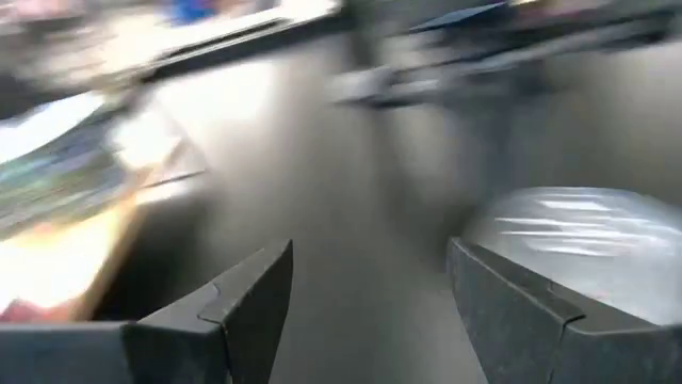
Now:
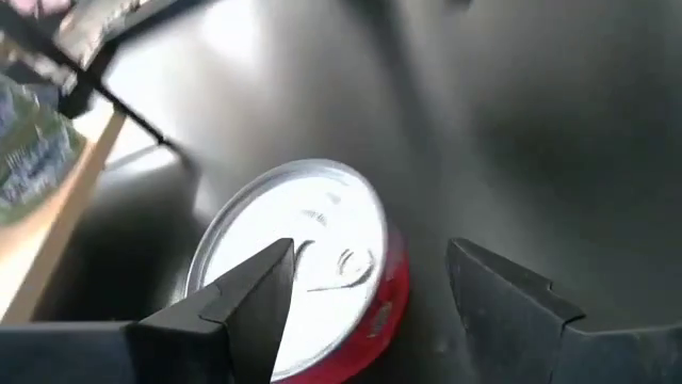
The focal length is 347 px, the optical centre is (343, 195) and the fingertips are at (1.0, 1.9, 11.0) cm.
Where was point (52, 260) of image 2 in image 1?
[110, 271]
